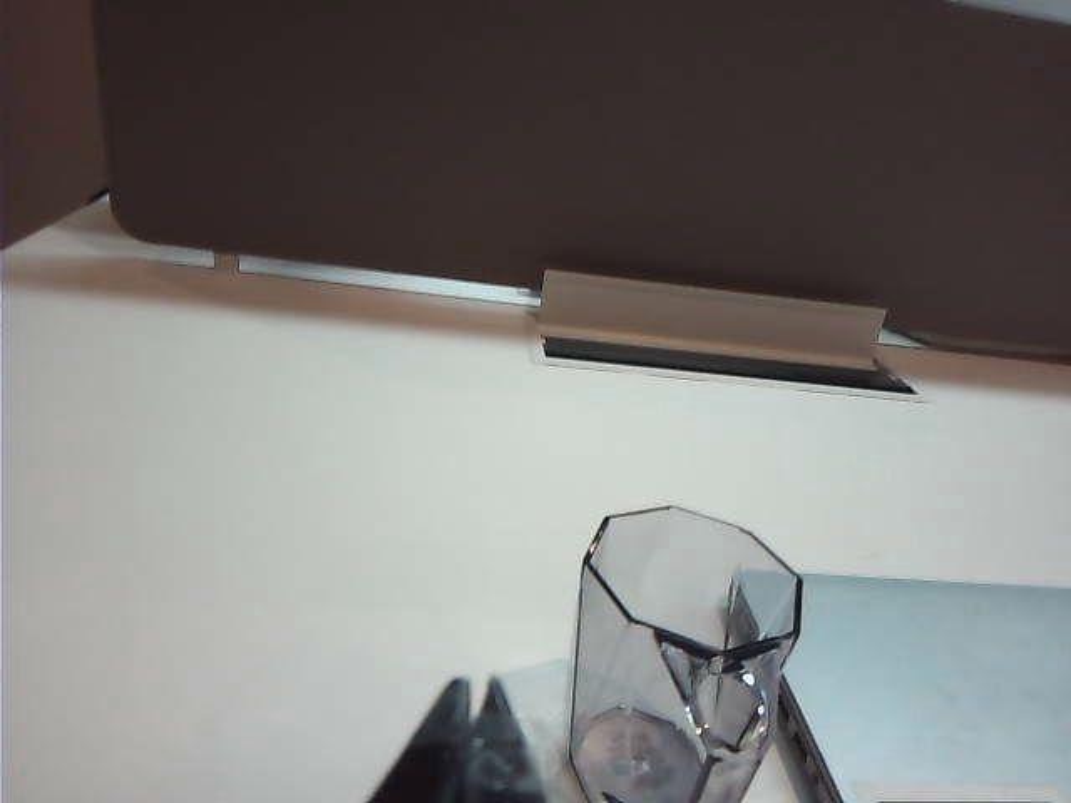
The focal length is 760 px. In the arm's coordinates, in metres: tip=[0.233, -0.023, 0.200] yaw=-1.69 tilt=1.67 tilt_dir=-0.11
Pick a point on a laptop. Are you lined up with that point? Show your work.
Laptop: at (939, 685)
Where the gripper would land if lowered straight down: below the picture
Gap right in the picture ~ 0.215 m
Gap up in the picture ~ 0.209 m
Picture right, in the arm's axes = (cos(yaw), sin(yaw)) = (cos(-1.69), sin(-1.69)) = (-0.119, -0.993)
Picture up, in the arm's axes = (-sin(yaw), cos(yaw)) = (0.993, -0.119)
Move = gap right * picture right + gap up * picture up = 0.215 * (-0.119, -0.993) + 0.209 * (0.993, -0.119) = (0.182, -0.238) m
New position = tip + move = (0.233, -0.023) + (0.182, -0.238) = (0.415, -0.261) m
Distance to move = sqrt(0.182**2 + (-0.238)**2) = 0.300 m
Lined up (within 0.02 m)? 0.300 >= 0.02, so no
